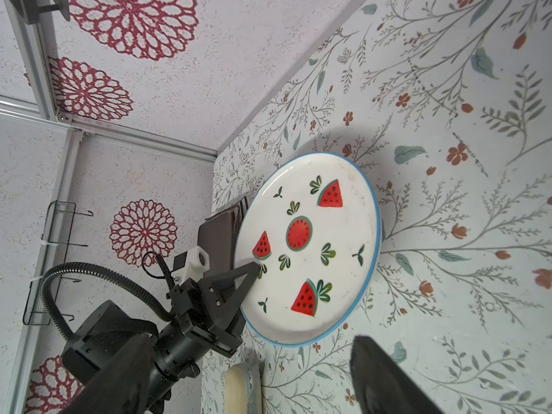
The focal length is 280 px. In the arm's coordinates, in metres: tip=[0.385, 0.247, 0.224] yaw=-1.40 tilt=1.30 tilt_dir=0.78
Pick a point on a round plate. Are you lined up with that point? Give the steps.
Round plate: pixel (311, 226)
Spot straight below the gripper: (533, 342)
Error right in the picture ≈ -0.146 m
Error up in the picture ≈ 0.113 m
Picture right, in the arm's axes = (cos(yaw), sin(yaw)) = (cos(-1.40), sin(-1.40)) = (0.170, -0.985)
Picture up, in the arm's axes = (-sin(yaw), cos(yaw)) = (0.985, 0.170)
Move = error right × picture right + error up × picture up = -0.146 × (0.170, -0.985) + 0.113 × (0.985, 0.170) = (0.086, 0.163) m
New position = tip + move = (0.385, 0.247) + (0.086, 0.163) = (0.471, 0.410) m
Distance to move = √(0.086² + 0.163²) = 0.184 m
Lined up (within 0.02 m)? 0.184 ≥ 0.02, so no
